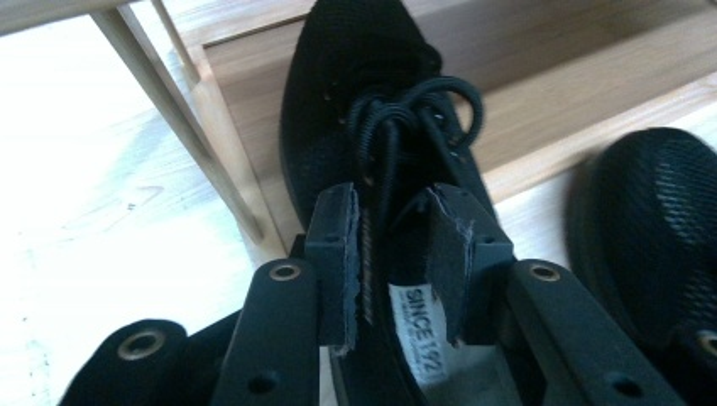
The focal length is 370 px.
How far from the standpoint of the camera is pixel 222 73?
0.904 feet

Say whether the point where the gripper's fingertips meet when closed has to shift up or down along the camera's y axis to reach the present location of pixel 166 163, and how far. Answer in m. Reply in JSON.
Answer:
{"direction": "up", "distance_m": 0.035}

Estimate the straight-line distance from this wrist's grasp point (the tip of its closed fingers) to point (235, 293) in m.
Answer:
0.13

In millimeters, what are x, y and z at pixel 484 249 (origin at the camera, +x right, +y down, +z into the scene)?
(27, 10, 78)

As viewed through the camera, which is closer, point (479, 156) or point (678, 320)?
point (678, 320)

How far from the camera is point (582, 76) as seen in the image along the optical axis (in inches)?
11.29

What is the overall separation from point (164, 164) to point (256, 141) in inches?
2.47

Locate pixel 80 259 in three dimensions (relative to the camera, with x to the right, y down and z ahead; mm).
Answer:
(-165, 33, 216)

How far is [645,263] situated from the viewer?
179 millimetres

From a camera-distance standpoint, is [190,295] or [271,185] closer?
[190,295]

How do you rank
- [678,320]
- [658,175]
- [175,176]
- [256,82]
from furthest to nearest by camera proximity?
1. [256,82]
2. [175,176]
3. [658,175]
4. [678,320]

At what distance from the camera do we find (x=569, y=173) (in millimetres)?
248

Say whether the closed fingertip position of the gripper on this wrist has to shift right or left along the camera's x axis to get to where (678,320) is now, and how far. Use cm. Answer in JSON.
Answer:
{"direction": "right", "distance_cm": 13.4}

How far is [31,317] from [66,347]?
2.9 cm

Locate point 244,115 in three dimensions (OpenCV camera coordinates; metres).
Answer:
(-0.081, -0.062, 0.258)

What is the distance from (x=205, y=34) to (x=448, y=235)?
0.29m

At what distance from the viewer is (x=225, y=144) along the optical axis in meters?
0.24

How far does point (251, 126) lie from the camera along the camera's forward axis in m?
0.26

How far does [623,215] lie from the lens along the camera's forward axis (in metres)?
0.19

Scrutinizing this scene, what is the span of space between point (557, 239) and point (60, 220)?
310 millimetres

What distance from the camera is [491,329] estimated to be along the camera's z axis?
8.1 cm

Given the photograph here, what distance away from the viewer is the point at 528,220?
0.771 ft

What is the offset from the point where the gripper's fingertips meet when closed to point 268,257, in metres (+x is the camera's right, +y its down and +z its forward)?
(-0.061, 0.024, 0.095)

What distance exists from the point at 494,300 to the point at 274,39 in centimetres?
27.9

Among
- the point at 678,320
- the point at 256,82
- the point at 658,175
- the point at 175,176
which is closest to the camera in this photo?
the point at 678,320

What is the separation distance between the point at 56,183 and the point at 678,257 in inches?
13.90
